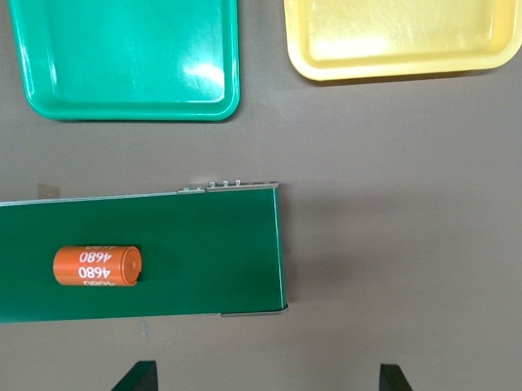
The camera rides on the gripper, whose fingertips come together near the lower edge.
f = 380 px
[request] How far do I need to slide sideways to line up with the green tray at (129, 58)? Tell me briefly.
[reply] 188 mm to the left, roughly.
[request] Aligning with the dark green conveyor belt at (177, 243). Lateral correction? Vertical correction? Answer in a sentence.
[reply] Correction is 127 mm to the left and 18 mm up.
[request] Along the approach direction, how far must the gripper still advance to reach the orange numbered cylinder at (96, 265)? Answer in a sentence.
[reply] That'd be 255 mm.
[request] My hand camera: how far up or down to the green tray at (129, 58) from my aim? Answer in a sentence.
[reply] You need 238 mm up.
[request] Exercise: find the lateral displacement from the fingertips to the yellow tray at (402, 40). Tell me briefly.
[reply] 138 mm to the right, roughly.
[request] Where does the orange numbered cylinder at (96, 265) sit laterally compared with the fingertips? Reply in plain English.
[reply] 209 mm to the left to line up with the orange numbered cylinder at (96, 265).
